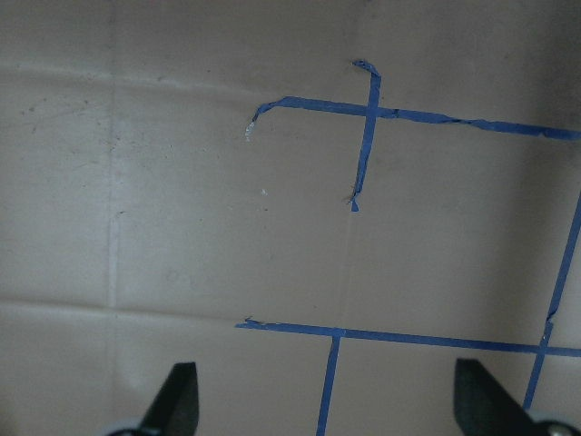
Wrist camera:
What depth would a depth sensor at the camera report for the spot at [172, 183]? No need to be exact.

427mm

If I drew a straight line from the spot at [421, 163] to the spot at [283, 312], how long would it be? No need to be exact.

217mm

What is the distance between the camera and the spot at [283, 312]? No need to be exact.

464mm

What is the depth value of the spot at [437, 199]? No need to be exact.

440mm

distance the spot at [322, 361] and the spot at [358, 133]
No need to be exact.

258mm

